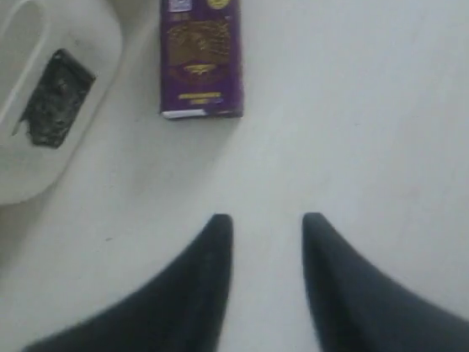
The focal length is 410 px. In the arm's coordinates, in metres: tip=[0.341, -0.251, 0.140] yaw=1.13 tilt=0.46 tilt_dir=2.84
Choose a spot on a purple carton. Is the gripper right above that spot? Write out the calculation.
Purple carton: pixel (200, 24)
Spot straight below the gripper: (286, 237)
Offset right in the image ≈ -0.052 m
Offset up in the image ≈ 0.132 m
Image right, in the arm's axes = (cos(yaw), sin(yaw)) = (cos(1.13), sin(1.13)) = (0.427, 0.904)
Image up, in the arm's axes = (-sin(yaw), cos(yaw)) = (-0.904, 0.427)
Move = offset right × image right + offset up × image up = -0.052 × (0.427, 0.904) + 0.132 × (-0.904, 0.427) = (-0.142, 0.009) m
New position = tip + move = (0.341, -0.251) + (-0.142, 0.009) = (0.199, -0.242) m
Length of the move = √((-0.142)² + 0.009²) = 0.142 m
Lined up (within 0.02 m)? 0.142 ≥ 0.02, so no
